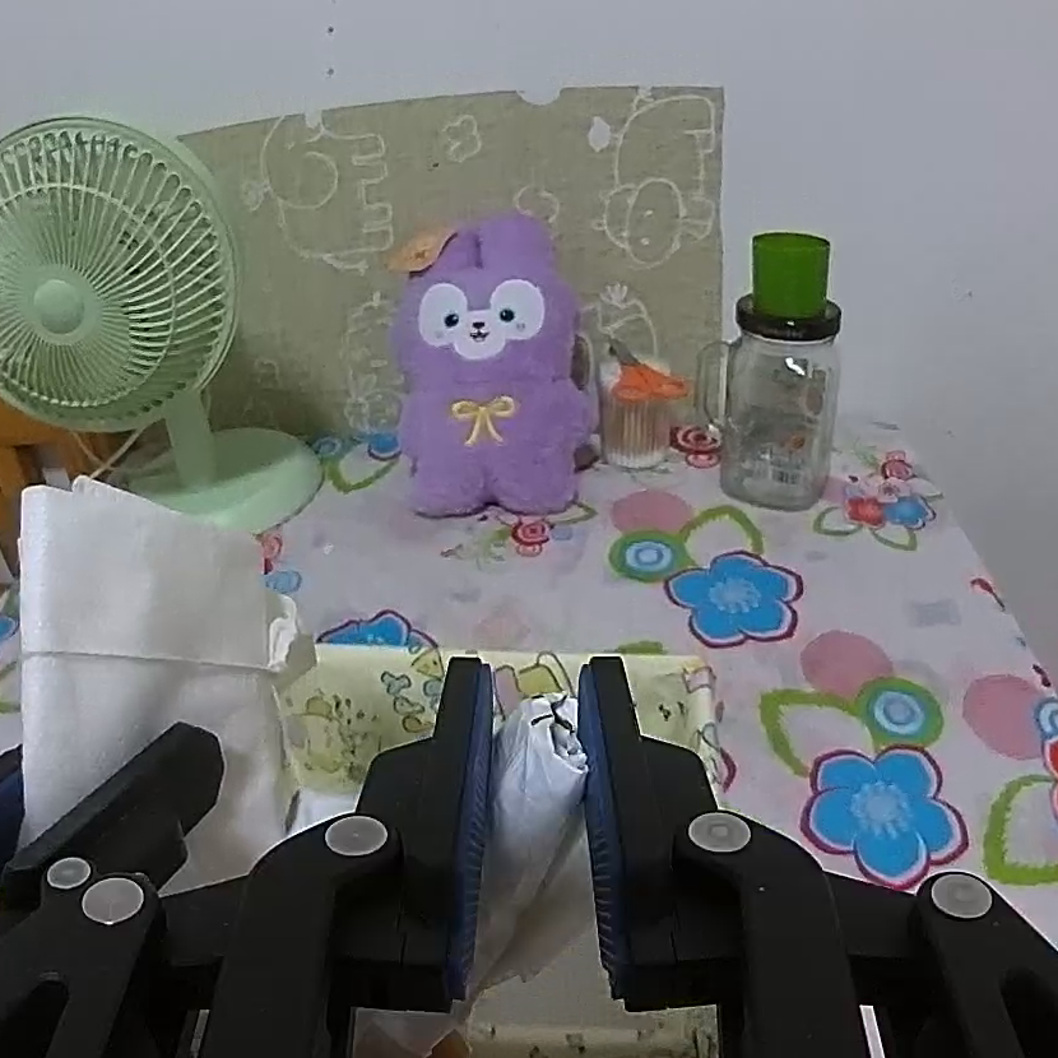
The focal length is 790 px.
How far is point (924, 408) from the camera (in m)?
0.65
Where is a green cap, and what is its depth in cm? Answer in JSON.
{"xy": [792, 277], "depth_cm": 47.3}
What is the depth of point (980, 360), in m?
0.62
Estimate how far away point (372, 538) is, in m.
0.55
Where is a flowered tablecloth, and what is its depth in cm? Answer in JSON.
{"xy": [739, 607], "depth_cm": 45.9}
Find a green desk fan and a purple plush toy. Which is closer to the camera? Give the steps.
Green desk fan: at (91, 300), depth ≈ 41.2 cm
Purple plush toy: at (491, 375), depth ≈ 54.2 cm
Comparison: 41.2 < 54.2
Closer: green desk fan
